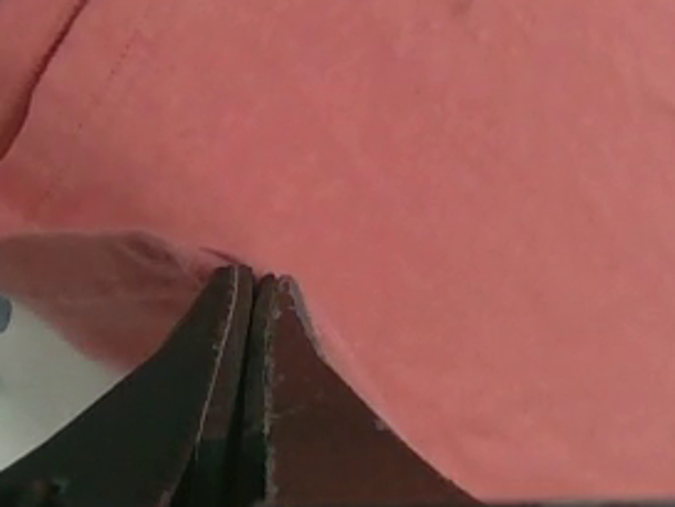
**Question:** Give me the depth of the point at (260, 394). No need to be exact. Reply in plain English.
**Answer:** The distance from the camera to the point at (260, 394) is 10 cm.

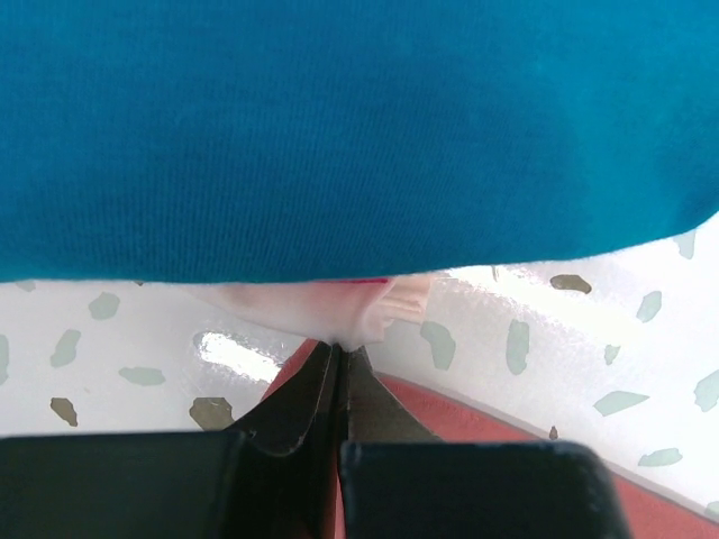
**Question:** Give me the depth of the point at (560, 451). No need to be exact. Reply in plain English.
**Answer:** The distance from the camera to the point at (560, 451) is 3 cm.

